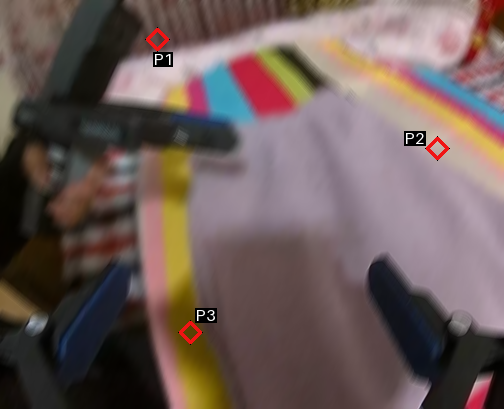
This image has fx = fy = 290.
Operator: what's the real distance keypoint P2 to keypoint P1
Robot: 191.6 cm
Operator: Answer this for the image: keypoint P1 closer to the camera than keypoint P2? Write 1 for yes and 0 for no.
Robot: 0
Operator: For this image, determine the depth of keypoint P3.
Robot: 21.2 cm
